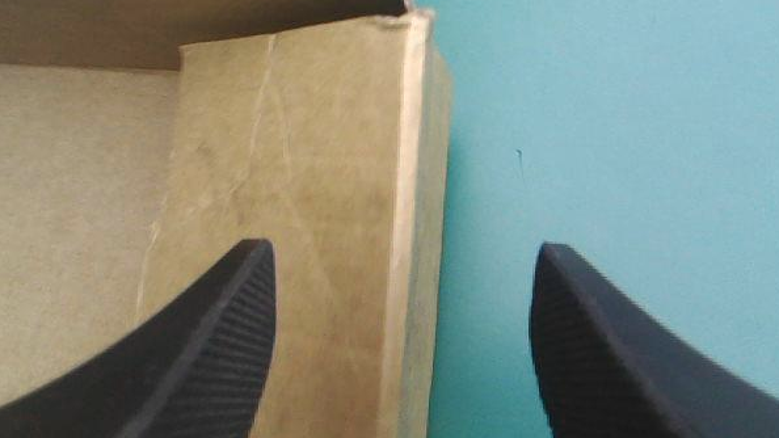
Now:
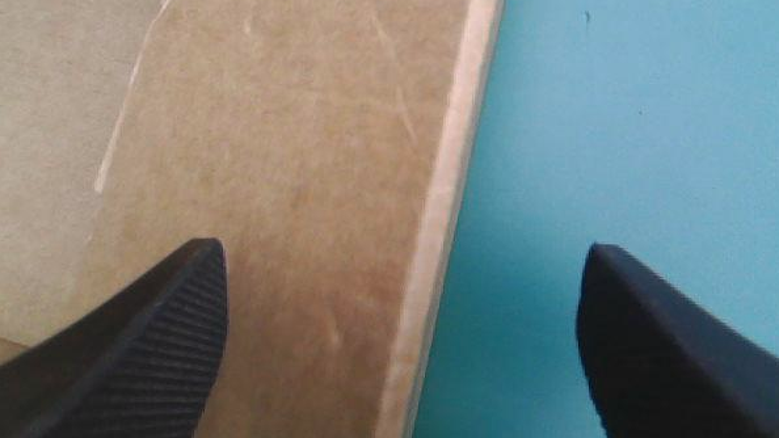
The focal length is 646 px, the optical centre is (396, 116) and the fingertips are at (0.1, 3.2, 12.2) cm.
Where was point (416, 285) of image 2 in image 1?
[391, 348]
